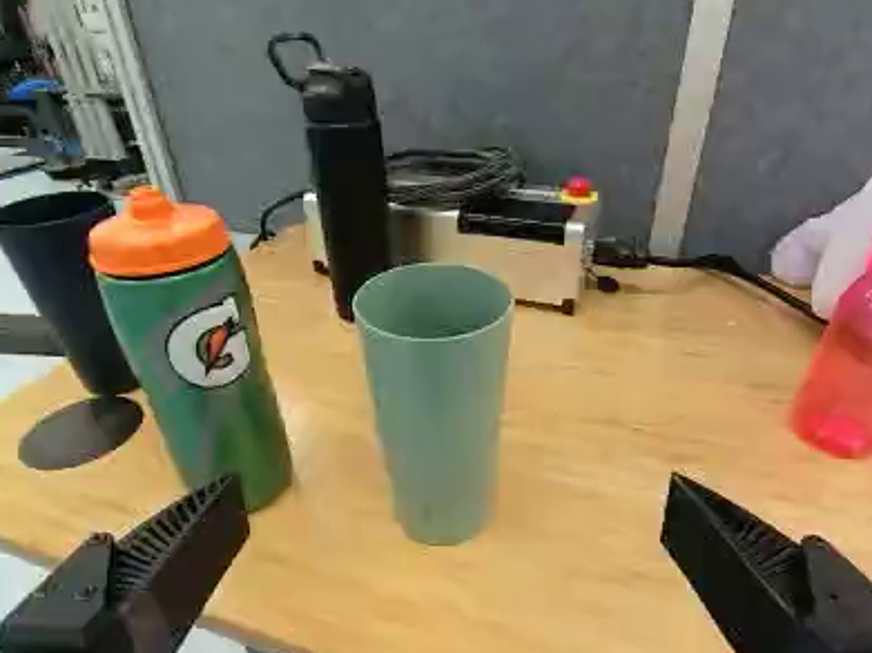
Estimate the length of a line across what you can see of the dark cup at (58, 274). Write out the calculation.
Physical span: about 14.1 cm
Edge pixels: (48, 194), (71, 364)
Span in pixels = sqrt((71 - 48)^2 + (364 - 194)^2) = 172 px
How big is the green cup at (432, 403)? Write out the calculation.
Physical span: about 17.4 cm
Edge pixels: (432, 264), (432, 542)
Span in pixels = 542 - 264 = 278 px
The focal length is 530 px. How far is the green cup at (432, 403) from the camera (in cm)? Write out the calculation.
Depth = focal length * physical span / span in pixels = 530 * 17.4 / 278 = 33.2 cm
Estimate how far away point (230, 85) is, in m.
0.78
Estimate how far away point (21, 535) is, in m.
0.35
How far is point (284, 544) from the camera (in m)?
0.34
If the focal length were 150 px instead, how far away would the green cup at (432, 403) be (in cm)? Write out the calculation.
Depth = focal length * physical span / span in pixels = 150 * 17.4 / 278 = 9.4 cm
